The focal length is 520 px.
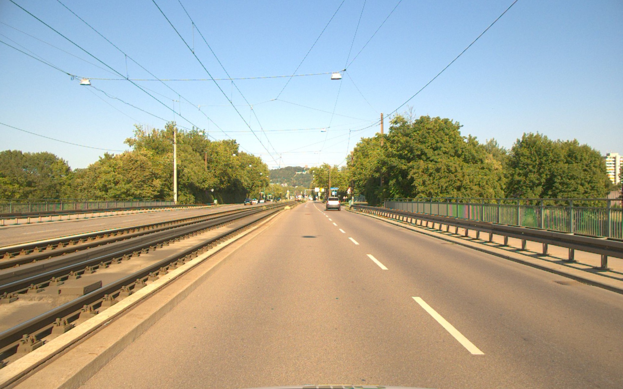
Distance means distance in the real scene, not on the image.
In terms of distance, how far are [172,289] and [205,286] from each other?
1.00 metres

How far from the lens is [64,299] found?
732cm

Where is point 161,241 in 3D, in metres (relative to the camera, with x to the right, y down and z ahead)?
(-4.65, 1.43, 15.69)

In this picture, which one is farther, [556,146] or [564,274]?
[556,146]

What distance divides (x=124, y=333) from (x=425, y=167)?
51.7m

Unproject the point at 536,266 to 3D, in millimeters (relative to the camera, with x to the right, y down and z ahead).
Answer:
(5018, 1646, 11951)

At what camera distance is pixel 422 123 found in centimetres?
6065

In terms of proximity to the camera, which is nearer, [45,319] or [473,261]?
[45,319]

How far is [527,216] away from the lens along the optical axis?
889 inches

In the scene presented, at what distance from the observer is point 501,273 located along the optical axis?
1082 centimetres

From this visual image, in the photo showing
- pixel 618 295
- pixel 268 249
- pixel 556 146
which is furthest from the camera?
pixel 556 146

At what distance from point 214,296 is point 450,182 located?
47.9 metres

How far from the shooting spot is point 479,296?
27.3 ft

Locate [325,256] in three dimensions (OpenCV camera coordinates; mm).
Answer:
(220, 1570, 13225)

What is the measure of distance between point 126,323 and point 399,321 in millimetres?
3208

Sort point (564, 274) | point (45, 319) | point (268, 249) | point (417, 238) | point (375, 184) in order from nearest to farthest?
point (45, 319) < point (564, 274) < point (268, 249) < point (417, 238) < point (375, 184)

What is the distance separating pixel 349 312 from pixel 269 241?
1057 centimetres

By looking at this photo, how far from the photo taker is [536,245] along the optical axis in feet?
51.8

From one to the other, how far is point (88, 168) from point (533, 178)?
6711 cm

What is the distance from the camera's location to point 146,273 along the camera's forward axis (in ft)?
30.5

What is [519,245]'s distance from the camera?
1622 cm

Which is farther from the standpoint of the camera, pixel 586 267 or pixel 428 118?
pixel 428 118

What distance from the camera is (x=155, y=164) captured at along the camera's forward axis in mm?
79883
